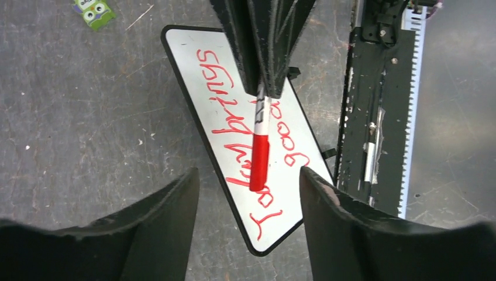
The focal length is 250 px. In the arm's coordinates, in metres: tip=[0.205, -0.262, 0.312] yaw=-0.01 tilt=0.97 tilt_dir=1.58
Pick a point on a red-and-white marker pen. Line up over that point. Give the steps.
Red-and-white marker pen: pixel (261, 136)
Spot straight below the gripper: (250, 171)
Offset right in the image: about 0.008 m
Offset up in the image: about 0.024 m
Image right, in the arm's axes = (cos(yaw), sin(yaw)) = (cos(-0.01), sin(-0.01)) = (1.000, -0.010)
Image up, in the arm's axes = (-sin(yaw), cos(yaw)) = (0.010, 1.000)
Move = offset right * image right + offset up * image up = 0.008 * (1.000, -0.010) + 0.024 * (0.010, 1.000) = (0.008, 0.024) m
Goal = tip + move = (0.205, -0.262) + (0.008, 0.024) = (0.213, -0.238) m
Length of the move = sqrt(0.008^2 + 0.024^2) = 0.025 m
Lined up before moving (within 0.02 m)? 0.025 >= 0.02, so no
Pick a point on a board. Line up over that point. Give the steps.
Board: pixel (267, 209)
Spot straight below the gripper: (250, 171)
Offset right in the image: about 0.016 m
Offset up in the image: about -0.052 m
Image right, in the arm's axes = (cos(yaw), sin(yaw)) = (cos(-0.01), sin(-0.01)) = (1.000, -0.010)
Image up, in the arm's axes = (-sin(yaw), cos(yaw)) = (0.010, 1.000)
Move = offset right * image right + offset up * image up = 0.016 * (1.000, -0.010) + (-0.052) * (0.010, 1.000) = (0.015, -0.052) m
Goal = tip + move = (0.205, -0.262) + (0.015, -0.052) = (0.220, -0.314) m
Length of the move = sqrt(0.015^2 + (-0.052)^2) = 0.054 m
Lined up before moving (within 0.02 m)? 0.054 >= 0.02, so no
